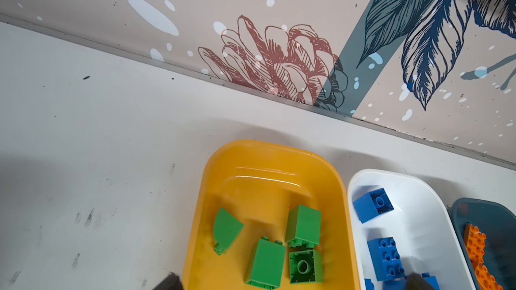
If the blue lego at x=372, y=204 were reflected across the gripper in the camera view, which side of the gripper would it end up on, left or right?
Answer:
left
Measuring sideways from the blue lego at x=372, y=204, which edge of the frame, left or right, could a ruler reach only in the longest distance?
Answer:
left
